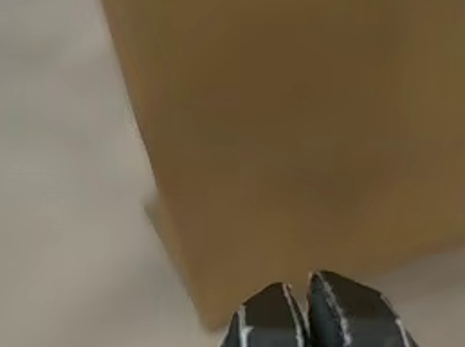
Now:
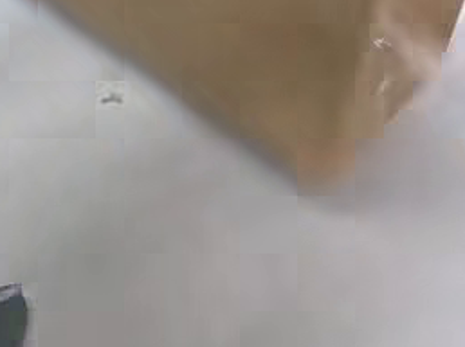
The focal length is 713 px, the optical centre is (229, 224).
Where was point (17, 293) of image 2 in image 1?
on the gripper
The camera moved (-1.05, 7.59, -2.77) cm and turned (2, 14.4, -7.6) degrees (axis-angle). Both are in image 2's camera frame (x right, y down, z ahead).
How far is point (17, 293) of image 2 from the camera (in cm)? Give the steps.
Match in image 1: it moves with the camera, so can't triangulate
Estimated depth ≈ 9.8 cm
